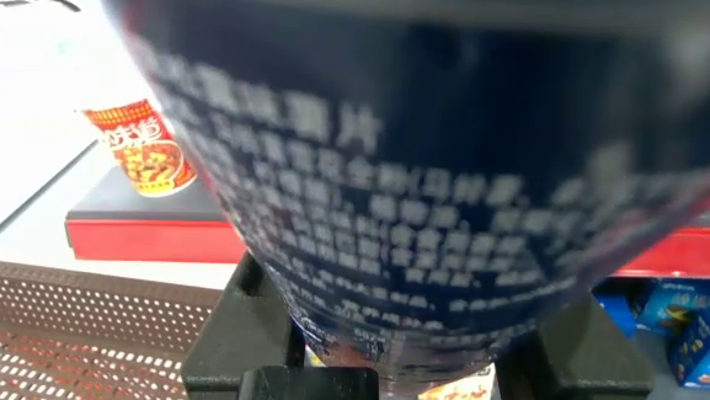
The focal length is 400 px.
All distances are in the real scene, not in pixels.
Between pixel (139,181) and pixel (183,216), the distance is 6.5 cm.
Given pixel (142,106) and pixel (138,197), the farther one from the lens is pixel (138,197).
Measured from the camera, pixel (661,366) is 58.9 cm away.
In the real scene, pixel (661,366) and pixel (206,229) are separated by 66.5 cm, point to point.
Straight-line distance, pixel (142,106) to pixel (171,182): 8.8 cm.
